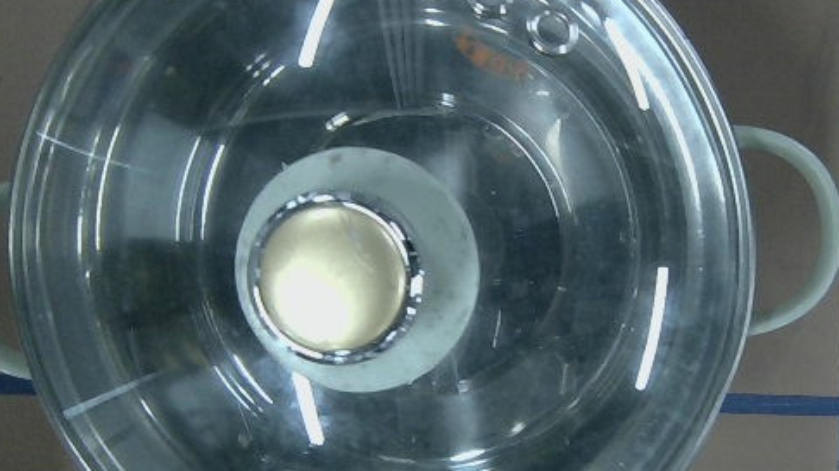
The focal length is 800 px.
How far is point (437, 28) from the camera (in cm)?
31.6
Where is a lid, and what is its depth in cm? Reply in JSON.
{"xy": [380, 237], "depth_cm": 20.4}
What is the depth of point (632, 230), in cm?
31.8
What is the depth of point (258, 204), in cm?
23.2
